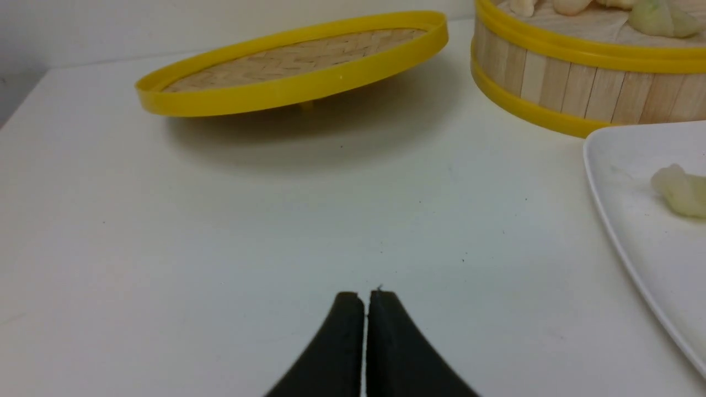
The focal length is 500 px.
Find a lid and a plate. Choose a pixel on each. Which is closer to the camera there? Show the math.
Lid: pixel (293, 61), depth ≈ 47.7 cm
Plate: pixel (634, 237), depth ≈ 28.8 cm
Compare the depths: 28.8 < 47.7
Closer: plate
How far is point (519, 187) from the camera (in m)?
0.34
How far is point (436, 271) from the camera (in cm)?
28.8
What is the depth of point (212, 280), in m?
0.30
